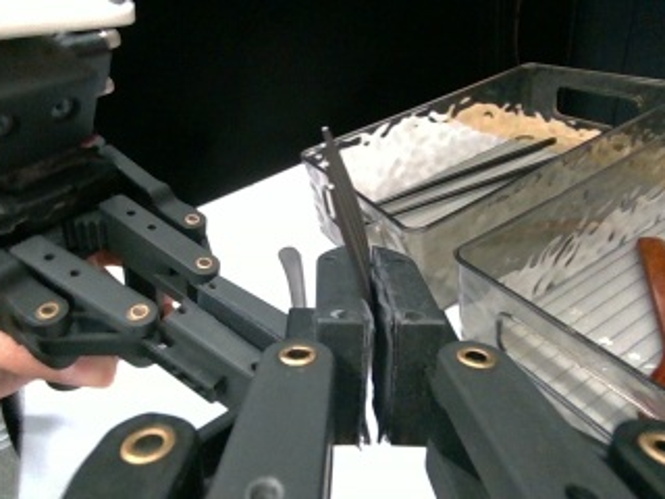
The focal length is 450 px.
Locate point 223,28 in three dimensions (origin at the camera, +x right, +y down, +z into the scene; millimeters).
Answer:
(-217, -440, 887)

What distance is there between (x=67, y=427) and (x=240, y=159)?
31.59 inches

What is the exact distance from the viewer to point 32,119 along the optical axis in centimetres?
14.1

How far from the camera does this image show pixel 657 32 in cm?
112.3

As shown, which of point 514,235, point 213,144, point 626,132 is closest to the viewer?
point 514,235

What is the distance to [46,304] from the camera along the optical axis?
12.3cm

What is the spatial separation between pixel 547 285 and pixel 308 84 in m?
0.866

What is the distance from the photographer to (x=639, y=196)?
0.307 meters

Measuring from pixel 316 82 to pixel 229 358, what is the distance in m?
1.022

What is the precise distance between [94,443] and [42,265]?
0.196 metres

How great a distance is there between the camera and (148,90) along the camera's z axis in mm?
861

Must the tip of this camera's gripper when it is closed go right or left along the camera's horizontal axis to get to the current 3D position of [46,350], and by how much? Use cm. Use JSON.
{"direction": "left", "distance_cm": 8.4}

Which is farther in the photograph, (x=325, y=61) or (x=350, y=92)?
(x=350, y=92)

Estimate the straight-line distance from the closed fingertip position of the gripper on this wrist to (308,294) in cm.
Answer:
23.7

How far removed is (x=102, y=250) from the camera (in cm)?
16.9

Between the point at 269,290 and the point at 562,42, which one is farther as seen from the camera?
the point at 562,42

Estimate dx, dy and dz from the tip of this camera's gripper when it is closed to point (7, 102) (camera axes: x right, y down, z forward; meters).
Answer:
(-0.101, -0.050, 0.017)

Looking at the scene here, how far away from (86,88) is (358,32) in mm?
1023

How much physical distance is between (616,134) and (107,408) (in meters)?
0.391

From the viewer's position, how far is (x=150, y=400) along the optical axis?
296 millimetres

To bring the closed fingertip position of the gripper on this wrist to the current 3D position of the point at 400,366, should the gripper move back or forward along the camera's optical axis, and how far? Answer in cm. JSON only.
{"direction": "back", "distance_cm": 4.0}

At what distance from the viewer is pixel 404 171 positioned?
0.437 metres

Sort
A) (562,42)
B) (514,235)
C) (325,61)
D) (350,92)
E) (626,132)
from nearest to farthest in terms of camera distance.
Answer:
(514,235) → (626,132) → (325,61) → (350,92) → (562,42)

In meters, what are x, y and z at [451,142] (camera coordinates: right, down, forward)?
(0.118, -0.106, 0.451)

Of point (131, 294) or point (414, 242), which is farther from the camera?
point (414, 242)

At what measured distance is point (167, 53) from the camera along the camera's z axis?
852mm

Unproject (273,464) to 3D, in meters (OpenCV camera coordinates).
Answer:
(-0.006, 0.022, 0.045)
